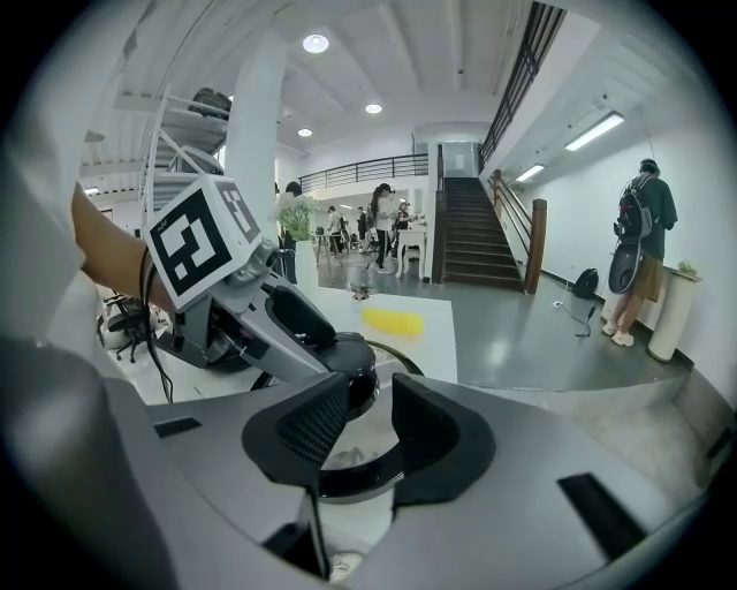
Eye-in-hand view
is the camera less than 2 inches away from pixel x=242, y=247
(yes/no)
No
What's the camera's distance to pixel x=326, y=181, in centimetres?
Roughly 662.4 centimetres from the viewpoint.
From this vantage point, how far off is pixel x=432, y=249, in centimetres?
Maybe 233.3 centimetres.
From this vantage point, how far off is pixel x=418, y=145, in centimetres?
Pixel x=418, y=145 sits about 558.0 centimetres away.
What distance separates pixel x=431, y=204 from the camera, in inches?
Pixel x=431, y=204 sits about 85.4 inches away.
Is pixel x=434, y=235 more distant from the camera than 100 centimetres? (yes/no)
Yes
